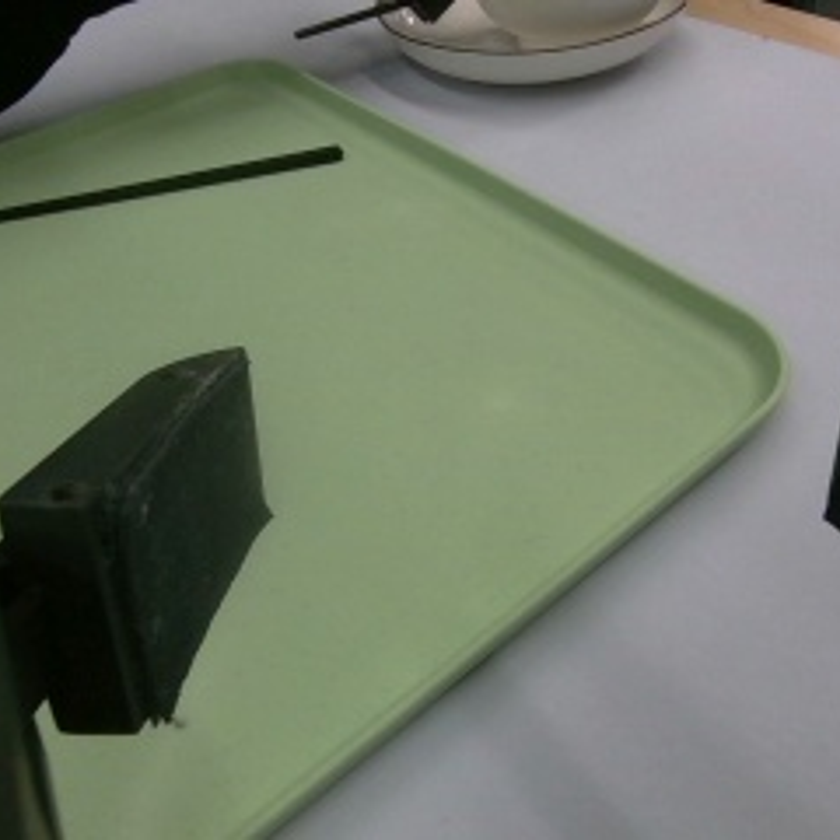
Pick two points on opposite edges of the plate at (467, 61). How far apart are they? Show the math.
Real size ~ 13.5 cm
Edge pixels: (400, 42), (656, 42)
Apparent size = 656 - 400 = 256 px
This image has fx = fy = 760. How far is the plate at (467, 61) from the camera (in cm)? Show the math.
Distance = focal length * real size / apparent size = 760 * 13.5 / 256 = 40.1 cm
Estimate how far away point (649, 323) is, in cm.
26.9
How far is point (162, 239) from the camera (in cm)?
33.2
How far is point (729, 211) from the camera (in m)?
0.317
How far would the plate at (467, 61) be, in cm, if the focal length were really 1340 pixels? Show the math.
Distance = focal length * real size / apparent size = 1340 * 13.5 / 256 = 70.7 cm
